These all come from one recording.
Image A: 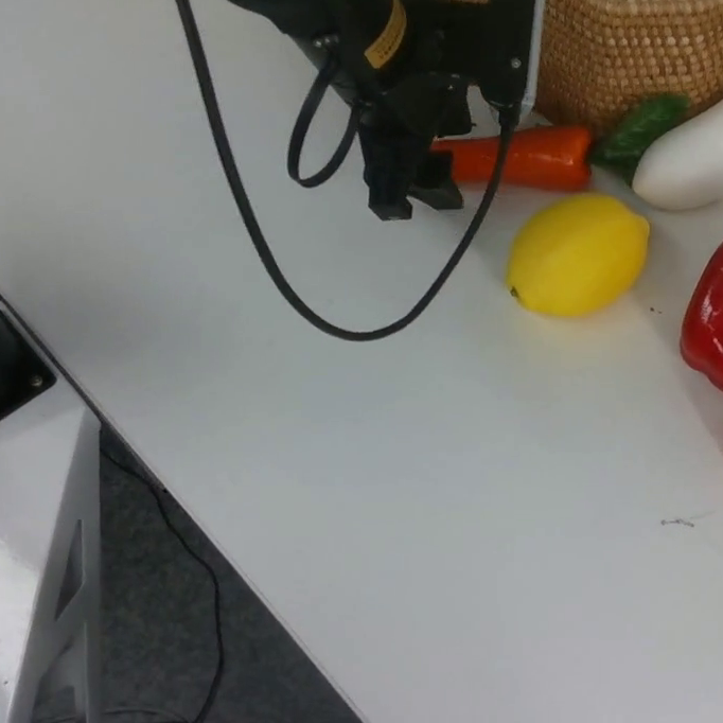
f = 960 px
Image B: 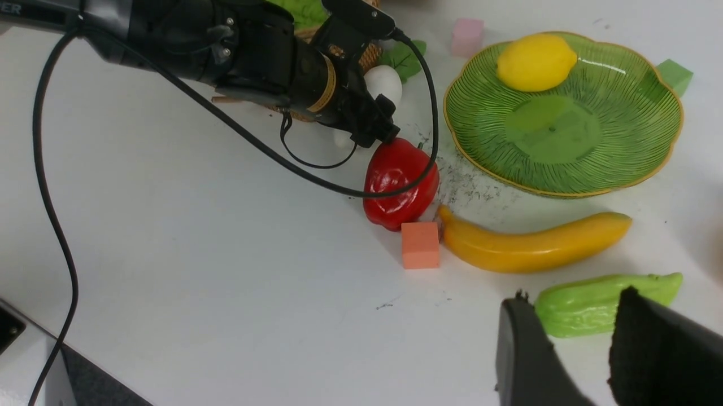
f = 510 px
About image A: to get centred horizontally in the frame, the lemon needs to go left.
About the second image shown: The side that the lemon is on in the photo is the right.
